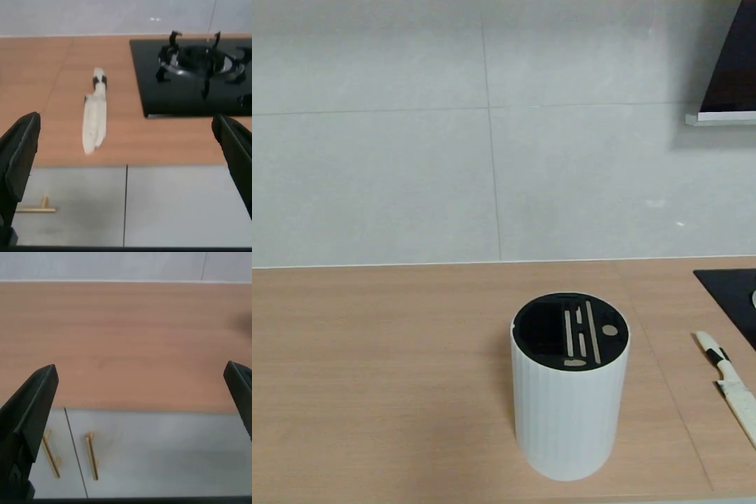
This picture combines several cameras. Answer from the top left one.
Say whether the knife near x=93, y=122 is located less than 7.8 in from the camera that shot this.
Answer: no
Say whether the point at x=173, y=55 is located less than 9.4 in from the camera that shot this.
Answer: no
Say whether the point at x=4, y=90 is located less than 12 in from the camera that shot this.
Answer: no
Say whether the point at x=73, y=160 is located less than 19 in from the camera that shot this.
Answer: yes
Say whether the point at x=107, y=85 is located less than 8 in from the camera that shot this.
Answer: no
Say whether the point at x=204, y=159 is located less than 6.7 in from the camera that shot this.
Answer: no
